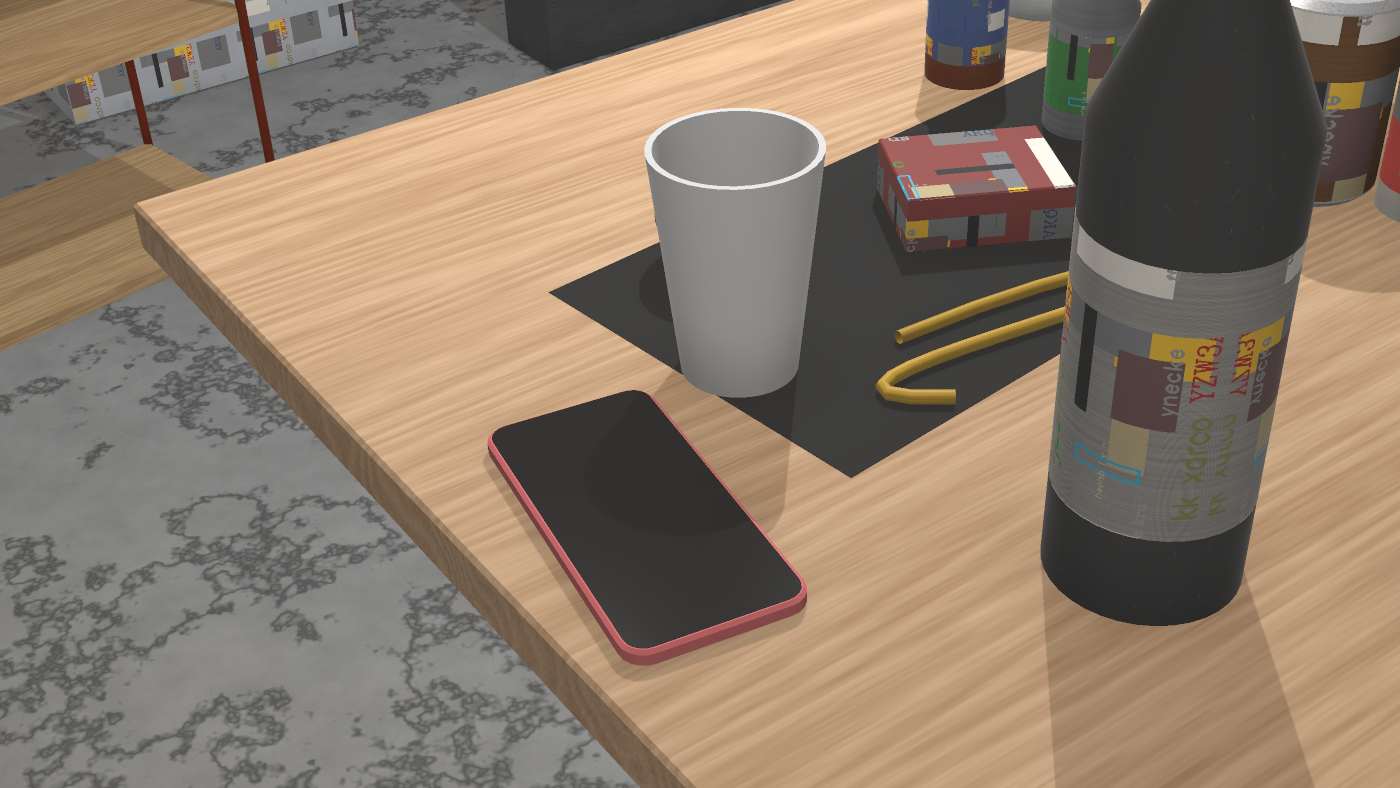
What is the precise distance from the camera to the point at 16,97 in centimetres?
189.0

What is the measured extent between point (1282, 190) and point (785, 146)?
0.262 meters

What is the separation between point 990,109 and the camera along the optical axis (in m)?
1.000

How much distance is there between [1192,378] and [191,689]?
3.805ft

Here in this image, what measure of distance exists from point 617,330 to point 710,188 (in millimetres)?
137

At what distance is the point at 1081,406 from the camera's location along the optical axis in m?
0.607

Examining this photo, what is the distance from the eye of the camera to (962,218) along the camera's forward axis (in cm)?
86.0

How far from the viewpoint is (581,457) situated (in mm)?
721

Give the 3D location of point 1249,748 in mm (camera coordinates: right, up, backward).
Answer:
(186, -120, -587)

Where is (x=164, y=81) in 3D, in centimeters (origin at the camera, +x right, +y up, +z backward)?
(-77.9, 45.5, -252.8)

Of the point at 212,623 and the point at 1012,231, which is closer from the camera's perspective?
the point at 1012,231

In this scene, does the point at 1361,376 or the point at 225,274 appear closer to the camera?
the point at 1361,376

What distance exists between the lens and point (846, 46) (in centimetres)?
108.1

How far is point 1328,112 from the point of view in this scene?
0.860 metres

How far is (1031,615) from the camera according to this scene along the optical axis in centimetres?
64.5

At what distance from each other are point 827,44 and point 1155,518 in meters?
0.548

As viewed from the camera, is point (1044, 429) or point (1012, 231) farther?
point (1012, 231)
